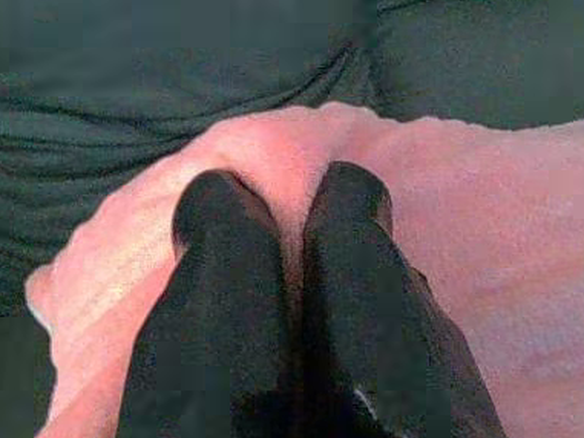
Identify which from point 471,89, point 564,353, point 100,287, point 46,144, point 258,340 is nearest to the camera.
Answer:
point 258,340

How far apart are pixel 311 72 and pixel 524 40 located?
282 millimetres

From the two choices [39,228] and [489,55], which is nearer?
[39,228]

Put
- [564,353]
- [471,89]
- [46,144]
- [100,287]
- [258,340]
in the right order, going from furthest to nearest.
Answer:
[471,89] > [46,144] > [100,287] > [564,353] > [258,340]

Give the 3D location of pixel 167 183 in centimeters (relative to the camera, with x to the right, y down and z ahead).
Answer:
(-2.5, -0.7, 12.5)

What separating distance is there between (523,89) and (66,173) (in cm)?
53.6

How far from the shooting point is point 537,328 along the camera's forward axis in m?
0.099

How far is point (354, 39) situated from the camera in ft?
2.311

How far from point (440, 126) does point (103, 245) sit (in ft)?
0.261

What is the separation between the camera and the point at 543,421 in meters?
0.088

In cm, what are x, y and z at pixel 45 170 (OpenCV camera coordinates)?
(-23.2, -4.5, 56.4)

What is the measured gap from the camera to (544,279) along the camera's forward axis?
107 mm

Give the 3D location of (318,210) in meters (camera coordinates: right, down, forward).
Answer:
(0.003, -0.001, 0.087)

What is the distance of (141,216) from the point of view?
12.8 cm

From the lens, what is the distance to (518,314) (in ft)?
0.331

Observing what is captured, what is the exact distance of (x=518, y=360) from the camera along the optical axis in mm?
95

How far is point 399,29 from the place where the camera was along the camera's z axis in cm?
73.3

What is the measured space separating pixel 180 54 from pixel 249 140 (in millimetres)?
493

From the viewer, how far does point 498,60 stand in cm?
74.9

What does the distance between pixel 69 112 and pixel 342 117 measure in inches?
19.26

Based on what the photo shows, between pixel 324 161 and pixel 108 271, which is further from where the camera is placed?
pixel 108 271

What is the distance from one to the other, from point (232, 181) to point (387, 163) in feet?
0.136

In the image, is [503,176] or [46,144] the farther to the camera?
[46,144]
